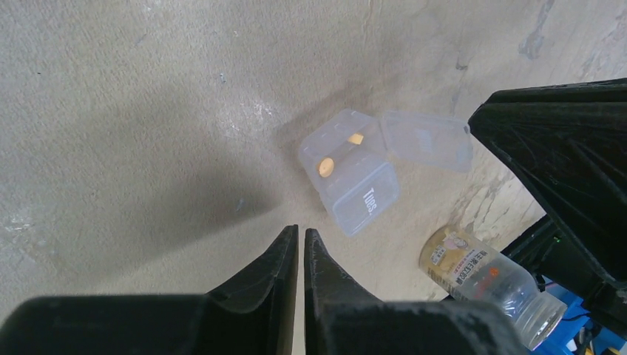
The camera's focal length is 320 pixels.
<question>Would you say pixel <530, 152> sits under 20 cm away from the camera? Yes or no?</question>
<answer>yes</answer>
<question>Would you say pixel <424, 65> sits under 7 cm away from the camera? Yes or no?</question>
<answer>no</answer>
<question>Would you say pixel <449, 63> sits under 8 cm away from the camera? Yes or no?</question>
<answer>no</answer>
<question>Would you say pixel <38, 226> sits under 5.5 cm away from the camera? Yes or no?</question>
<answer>no</answer>
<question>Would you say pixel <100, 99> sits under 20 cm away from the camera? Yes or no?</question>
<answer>yes</answer>
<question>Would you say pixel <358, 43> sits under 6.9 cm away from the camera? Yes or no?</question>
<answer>no</answer>
